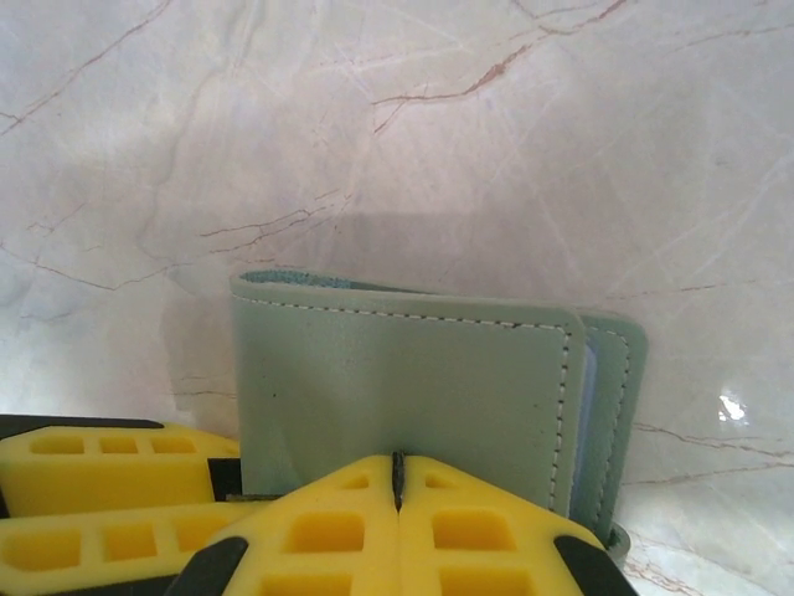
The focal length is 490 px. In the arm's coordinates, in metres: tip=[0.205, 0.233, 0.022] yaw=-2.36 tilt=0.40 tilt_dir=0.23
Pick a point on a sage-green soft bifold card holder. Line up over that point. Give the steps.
Sage-green soft bifold card holder: at (514, 391)
Going straight down, the gripper lands at: (426, 436)
Gap right in the image ≈ 0.020 m
Gap up in the image ≈ 0.022 m
Image right, in the arm's axes = (cos(yaw), sin(yaw)) = (cos(-2.36), sin(-2.36)) = (-0.710, -0.704)
Image up, in the arm's axes = (-sin(yaw), cos(yaw)) = (0.704, -0.710)
Move = gap right * image right + gap up * image up = 0.020 * (-0.710, -0.704) + 0.022 * (0.704, -0.710) = (0.001, -0.030) m
Goal = tip + move = (0.205, 0.233) + (0.001, -0.030) = (0.206, 0.203) m
Distance to move = sqrt(0.001^2 + (-0.030)^2) = 0.030 m
Lined up before moving (within 0.02 m)? 0.030 >= 0.02, so no
